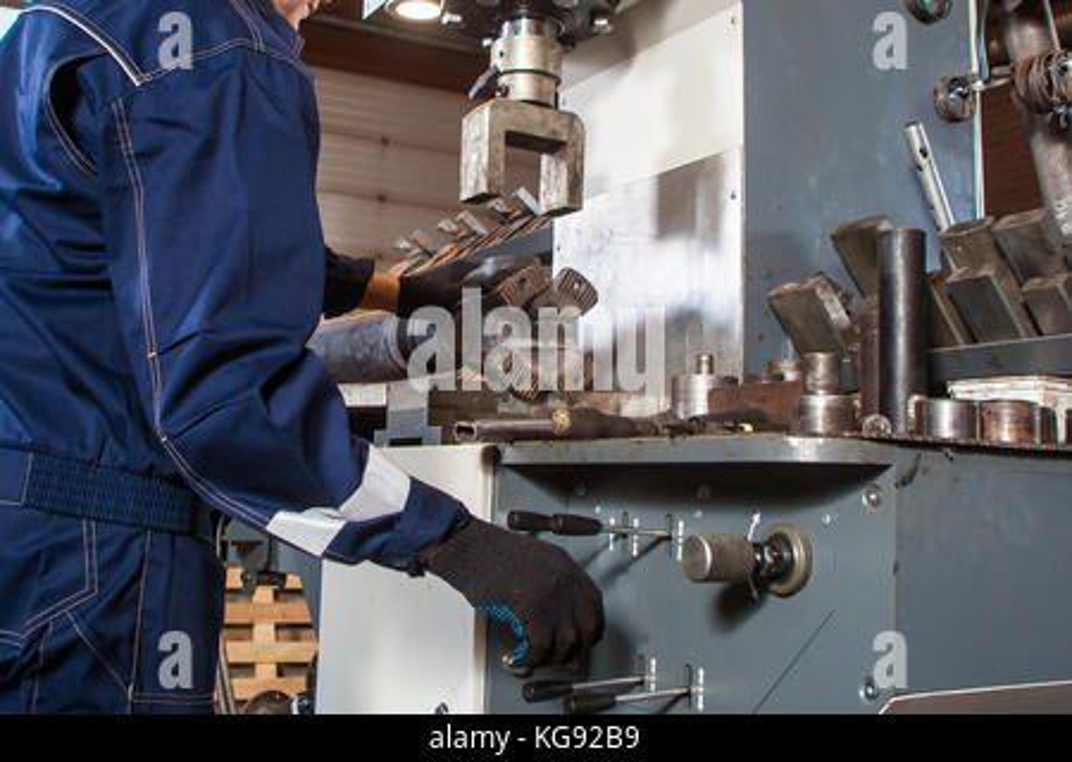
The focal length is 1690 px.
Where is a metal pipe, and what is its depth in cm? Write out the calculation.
Pixel: (901, 322)
Edge pixels: (899, 432), (904, 229)
Apparent span = √((904 − 899)² + (432 − 229)²) = 203 px
Physical span ≈ 18.4 cm
Distance from the camera = focal length × physical span ÷ apparent span = 1690 × 18.4 ÷ 203 = 153.2 cm
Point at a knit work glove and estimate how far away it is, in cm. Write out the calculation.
Pixel: (525, 591)
Edge pixels: (449, 539), (596, 641)
Apparent span = √((596 − 449)² + (641 − 539)²) = 179 px
Physical span ≈ 16.4 cm
Distance from the camera = focal length × physical span ÷ apparent span = 1690 × 16.4 ÷ 179 = 154.8 cm
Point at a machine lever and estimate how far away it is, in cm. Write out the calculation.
Pixel: (570, 686)
Edge pixels: (522, 694), (642, 679)
Apparent span = √((642 − 522)² + (694 − 679)²) = 121 px
Physical span ≈ 11.6 cm
Distance from the camera = focal length × physical span ÷ apparent span = 1690 × 11.6 ÷ 121 = 162.0 cm
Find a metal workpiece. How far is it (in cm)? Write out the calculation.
Pixel: (563, 427)
Edge pixels: (456, 432), (680, 425)
Apparent span = √((680 − 456)² + (432 − 425)²) = 224 px
Physical span ≈ 21.8 cm
Distance from the camera = focal length × physical span ÷ apparent span = 1690 × 21.8 ÷ 224 = 164.5 cm
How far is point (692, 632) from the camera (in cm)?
163.7
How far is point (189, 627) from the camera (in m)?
1.559
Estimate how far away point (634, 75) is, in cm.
202.3
